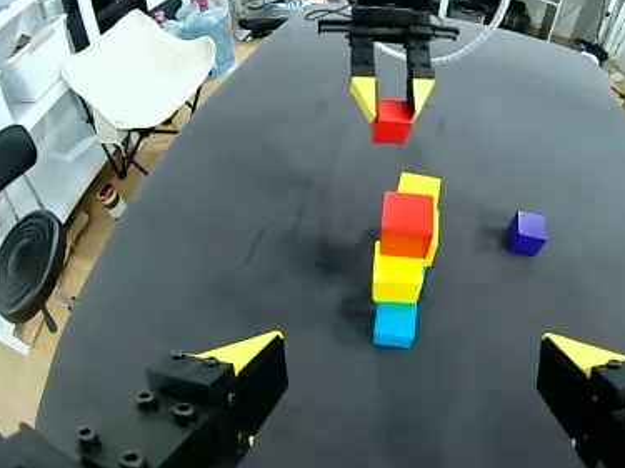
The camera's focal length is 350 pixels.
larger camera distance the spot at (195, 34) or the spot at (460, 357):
spot at (195, 34)
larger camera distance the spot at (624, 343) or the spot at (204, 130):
spot at (204, 130)
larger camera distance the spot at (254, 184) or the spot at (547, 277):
spot at (254, 184)
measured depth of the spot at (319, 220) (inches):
13.9
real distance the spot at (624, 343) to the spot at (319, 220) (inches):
13.2
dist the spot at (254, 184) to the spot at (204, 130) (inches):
5.4
